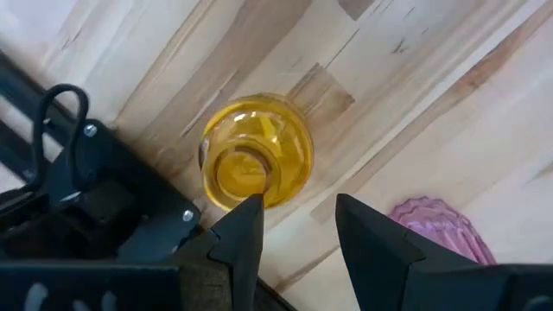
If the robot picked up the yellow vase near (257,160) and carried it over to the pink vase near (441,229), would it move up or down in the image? Down.
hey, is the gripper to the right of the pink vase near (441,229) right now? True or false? False.
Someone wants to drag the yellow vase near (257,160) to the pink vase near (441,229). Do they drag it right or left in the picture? Right.
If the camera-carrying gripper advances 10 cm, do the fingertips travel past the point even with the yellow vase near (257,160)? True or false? True.
